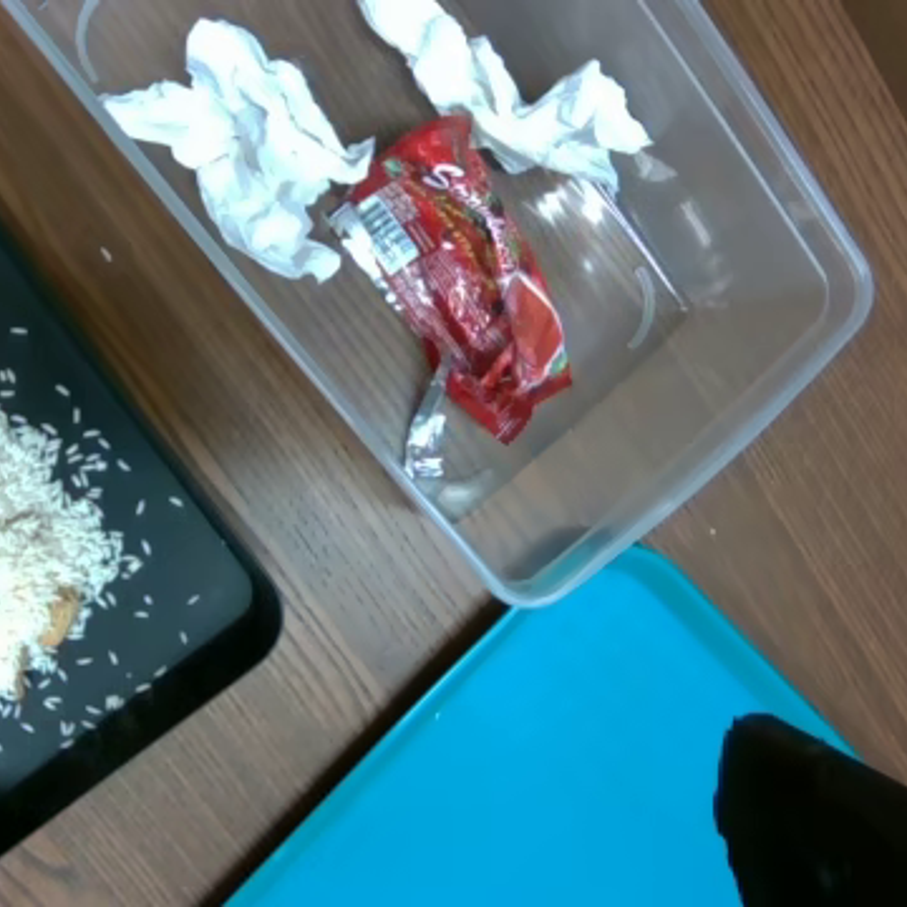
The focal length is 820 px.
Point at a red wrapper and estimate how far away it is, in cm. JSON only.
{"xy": [427, 228], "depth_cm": 34.6}
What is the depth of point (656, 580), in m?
0.395
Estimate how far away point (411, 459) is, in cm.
37.3
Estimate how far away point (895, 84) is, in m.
0.402
